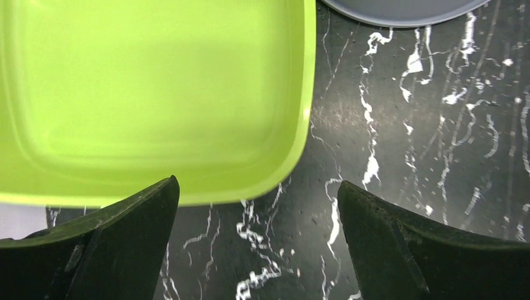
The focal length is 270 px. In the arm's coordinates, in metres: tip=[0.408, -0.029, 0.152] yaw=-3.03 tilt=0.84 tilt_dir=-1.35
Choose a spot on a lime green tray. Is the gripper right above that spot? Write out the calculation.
Lime green tray: at (157, 89)
Spot straight below the gripper: (267, 174)
Offset right in the image ≈ -0.130 m
Offset up in the image ≈ 0.083 m
Image right, in the arm's axes = (cos(yaw), sin(yaw)) = (cos(-3.03), sin(-3.03)) = (-0.994, -0.111)
Image up, in the arm's axes = (-sin(yaw), cos(yaw)) = (0.111, -0.994)
Move = offset right * image right + offset up * image up = -0.130 * (-0.994, -0.111) + 0.083 * (0.111, -0.994) = (0.138, -0.068) m
Goal = tip + move = (0.408, -0.029) + (0.138, -0.068) = (0.546, -0.097) m
Distance to move = sqrt(0.138^2 + (-0.068)^2) = 0.154 m
Lined up (within 0.02 m)? 0.154 >= 0.02, so no
